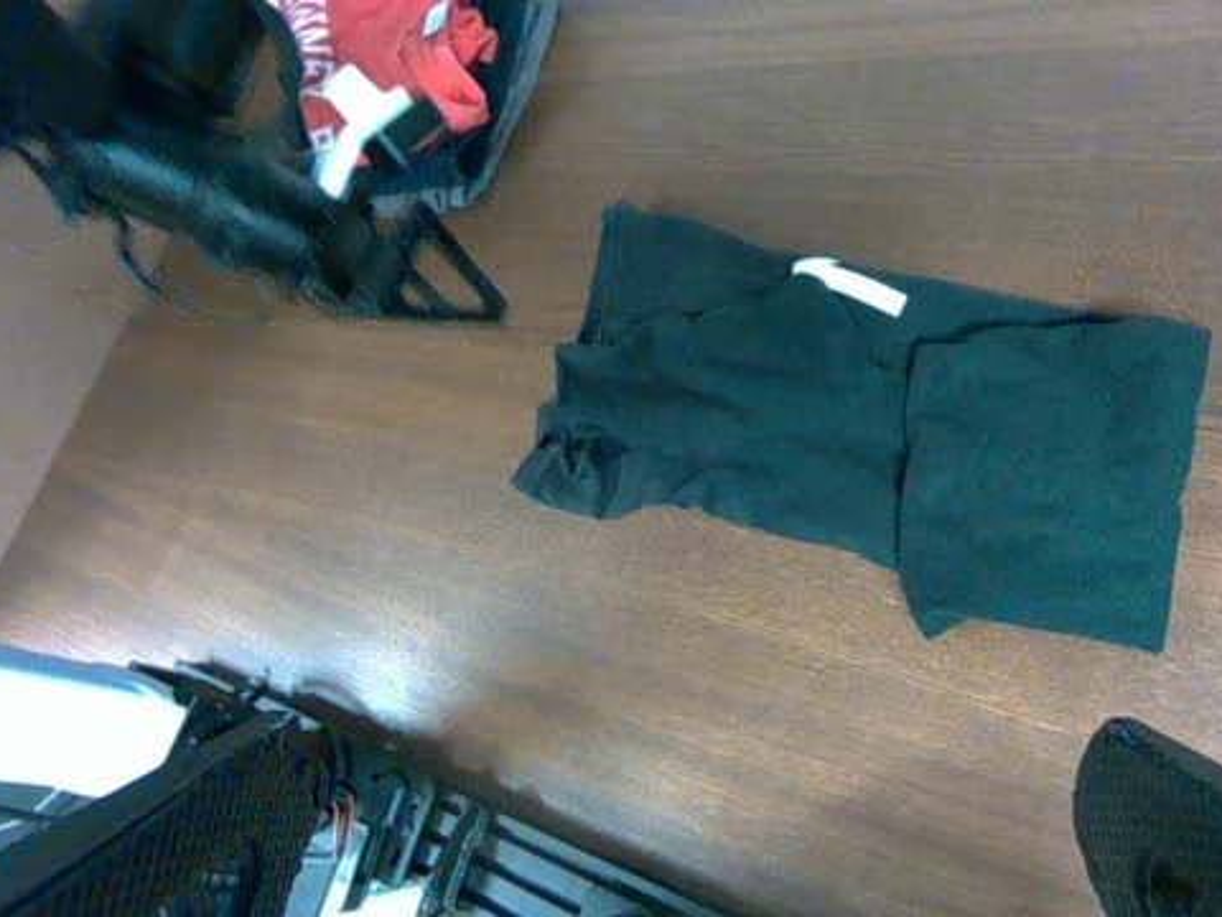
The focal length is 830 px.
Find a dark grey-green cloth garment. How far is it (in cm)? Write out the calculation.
Pixel: (953, 441)
Edge pixels: (558, 373), (1178, 505)
Span in the image = √((1178 − 558)² + (505 − 373)²) = 634 px
Real span ≈ 37.5 cm
Distance = focal length × real span ÷ span in the image = 830 × 37.5 ÷ 634 = 49.1 cm
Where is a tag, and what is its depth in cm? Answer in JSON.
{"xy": [841, 278], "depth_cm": 55.1}
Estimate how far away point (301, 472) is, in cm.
71.6
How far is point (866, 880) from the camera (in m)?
0.435
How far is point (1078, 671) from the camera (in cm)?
43.2
